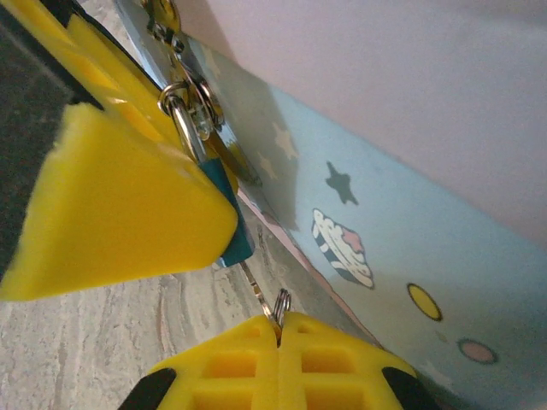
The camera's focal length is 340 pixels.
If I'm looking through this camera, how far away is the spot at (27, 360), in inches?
6 in
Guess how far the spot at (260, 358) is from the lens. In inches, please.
3 in
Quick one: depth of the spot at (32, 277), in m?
0.05 m
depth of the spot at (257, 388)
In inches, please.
2 in
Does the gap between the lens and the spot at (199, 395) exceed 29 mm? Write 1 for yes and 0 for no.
1
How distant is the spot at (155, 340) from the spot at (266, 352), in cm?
9 cm
